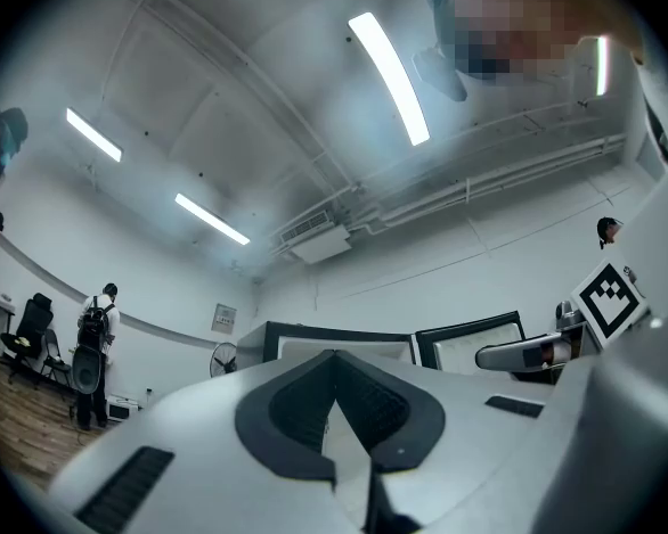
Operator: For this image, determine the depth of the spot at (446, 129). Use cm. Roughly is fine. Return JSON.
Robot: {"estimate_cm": 170}
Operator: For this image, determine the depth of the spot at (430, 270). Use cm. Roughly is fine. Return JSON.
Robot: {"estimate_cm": 218}
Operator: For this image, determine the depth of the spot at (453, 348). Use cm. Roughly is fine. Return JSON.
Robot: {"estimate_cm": 40}
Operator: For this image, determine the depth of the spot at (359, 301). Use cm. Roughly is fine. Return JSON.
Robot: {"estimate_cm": 260}
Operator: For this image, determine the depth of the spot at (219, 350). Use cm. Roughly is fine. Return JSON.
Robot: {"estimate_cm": 253}
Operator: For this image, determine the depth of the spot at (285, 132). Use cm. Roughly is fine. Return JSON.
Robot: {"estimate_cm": 165}
